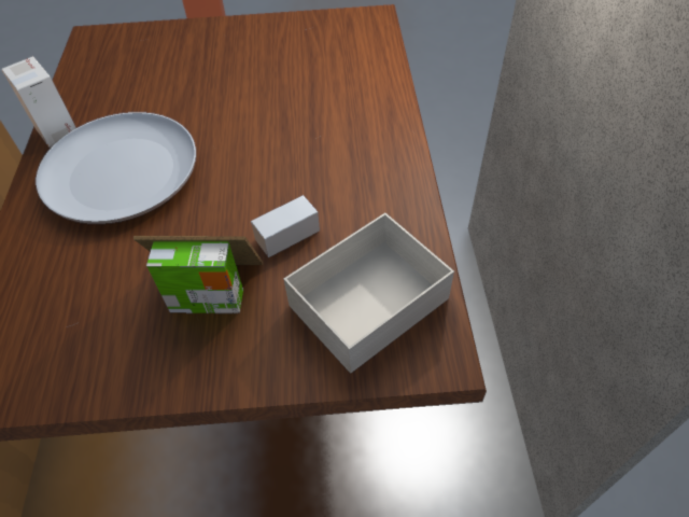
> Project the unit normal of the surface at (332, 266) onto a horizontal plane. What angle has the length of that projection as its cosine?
0°.
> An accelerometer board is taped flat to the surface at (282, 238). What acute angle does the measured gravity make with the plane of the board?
0°.
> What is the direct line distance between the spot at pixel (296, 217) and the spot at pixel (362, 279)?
10.7 cm.
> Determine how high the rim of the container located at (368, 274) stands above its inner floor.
4.9 cm.
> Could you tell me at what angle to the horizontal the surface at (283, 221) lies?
1°.
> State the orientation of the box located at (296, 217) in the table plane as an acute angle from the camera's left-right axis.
34°.
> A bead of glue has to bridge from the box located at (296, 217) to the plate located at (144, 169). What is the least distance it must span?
12.4 cm.
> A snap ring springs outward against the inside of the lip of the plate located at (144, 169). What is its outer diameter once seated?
20.4 cm.
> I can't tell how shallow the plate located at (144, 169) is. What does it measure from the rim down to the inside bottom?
1.9 cm.
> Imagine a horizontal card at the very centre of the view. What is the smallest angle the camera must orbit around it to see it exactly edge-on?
52°.
